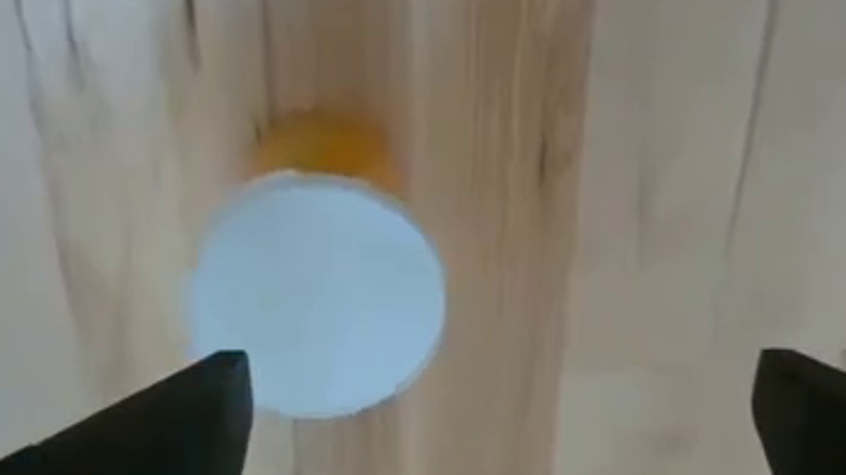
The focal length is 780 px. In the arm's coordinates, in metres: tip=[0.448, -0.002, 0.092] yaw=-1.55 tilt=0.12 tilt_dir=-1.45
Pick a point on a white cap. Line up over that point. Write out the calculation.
White cap: at (314, 292)
Going straight down, the gripper lands at: (437, 203)
Error right in the picture ≈ -0.029 m
Error up in the picture ≈ 0.004 m
Picture right, in the arm's axes = (cos(yaw), sin(yaw)) = (cos(-1.55), sin(-1.55)) = (0.021, -1.000)
Picture up, in the arm's axes = (-sin(yaw), cos(yaw)) = (1.000, 0.021)
Move = error right × picture right + error up × picture up = -0.029 × (0.021, -1.000) + 0.004 × (1.000, 0.021) = (0.003, 0.029) m
New position = tip + move = (0.448, -0.002) + (0.003, 0.029) = (0.451, 0.027) m
Distance to move = √(0.003² + 0.029²) = 0.029 m
Lined up already (within 0.02 m)? 0.029 ≥ 0.02, so no
